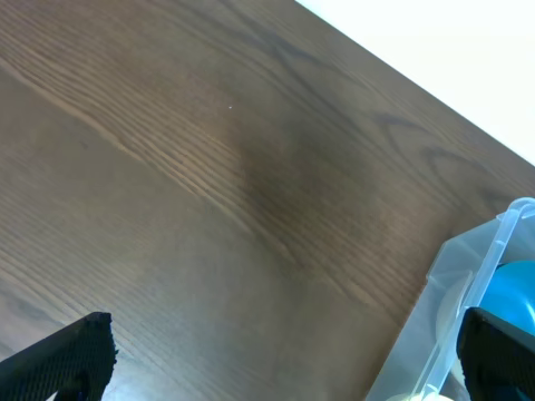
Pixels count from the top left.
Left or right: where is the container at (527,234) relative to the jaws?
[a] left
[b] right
[b]
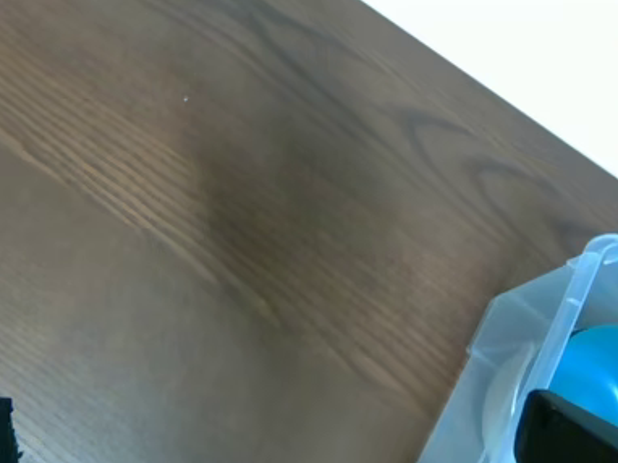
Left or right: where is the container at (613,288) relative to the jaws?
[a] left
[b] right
[b]
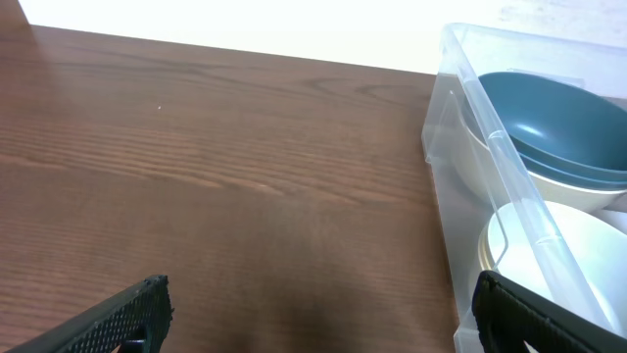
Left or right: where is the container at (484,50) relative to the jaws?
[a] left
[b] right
[b]
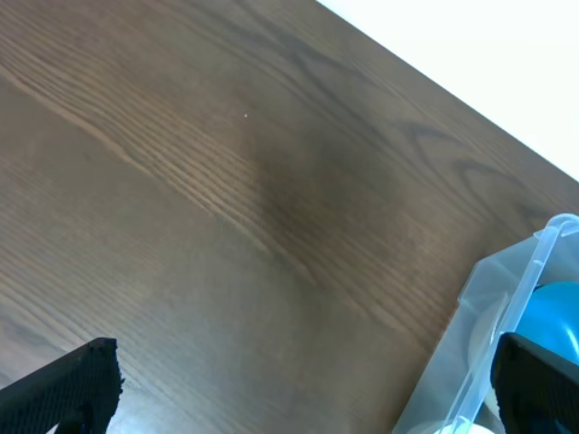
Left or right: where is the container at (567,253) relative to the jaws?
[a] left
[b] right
[b]
